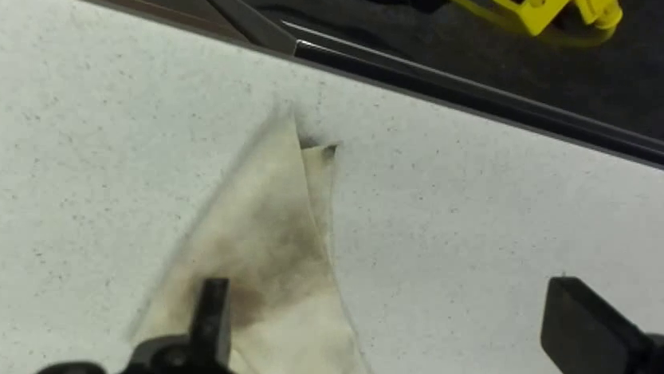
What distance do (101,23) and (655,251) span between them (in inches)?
20.15

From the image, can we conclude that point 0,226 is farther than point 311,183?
No

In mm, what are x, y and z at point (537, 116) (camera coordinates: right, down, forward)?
(161, -56, 488)

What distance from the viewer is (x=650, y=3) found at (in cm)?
147.5

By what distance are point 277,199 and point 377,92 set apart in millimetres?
99

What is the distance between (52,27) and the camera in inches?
12.54

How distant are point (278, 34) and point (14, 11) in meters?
0.20

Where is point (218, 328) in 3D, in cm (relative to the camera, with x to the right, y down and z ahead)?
(-2.5, 3.1, 12.5)

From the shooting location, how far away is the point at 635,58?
60.21 inches

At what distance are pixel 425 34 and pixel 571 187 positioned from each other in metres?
0.88

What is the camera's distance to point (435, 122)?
1.406ft

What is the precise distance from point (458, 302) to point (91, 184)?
1.048ft

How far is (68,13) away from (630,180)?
0.45 m

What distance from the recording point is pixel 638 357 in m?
0.13

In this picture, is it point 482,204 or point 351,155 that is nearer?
point 351,155

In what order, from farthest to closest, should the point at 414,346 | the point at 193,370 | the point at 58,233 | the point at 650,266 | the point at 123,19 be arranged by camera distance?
1. the point at 650,266
2. the point at 414,346
3. the point at 58,233
4. the point at 123,19
5. the point at 193,370

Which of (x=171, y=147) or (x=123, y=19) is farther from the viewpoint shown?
(x=171, y=147)

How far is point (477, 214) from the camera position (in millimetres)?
476

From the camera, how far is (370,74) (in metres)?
0.43

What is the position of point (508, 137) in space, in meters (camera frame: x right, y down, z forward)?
(0.130, -0.036, 0.455)

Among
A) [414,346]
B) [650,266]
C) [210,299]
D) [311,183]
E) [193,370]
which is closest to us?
[193,370]

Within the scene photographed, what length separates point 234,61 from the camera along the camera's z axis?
0.36 meters

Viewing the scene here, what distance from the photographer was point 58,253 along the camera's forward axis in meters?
0.37
